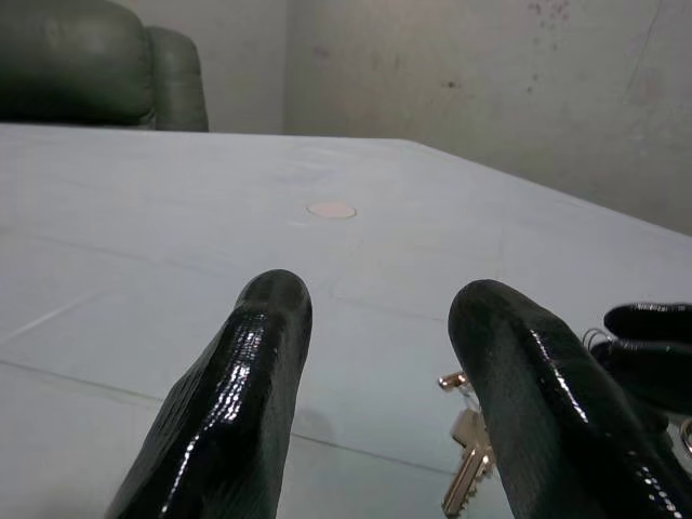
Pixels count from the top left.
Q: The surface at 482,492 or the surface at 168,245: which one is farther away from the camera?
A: the surface at 168,245
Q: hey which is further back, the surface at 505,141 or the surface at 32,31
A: the surface at 32,31
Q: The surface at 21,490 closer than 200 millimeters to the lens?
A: yes
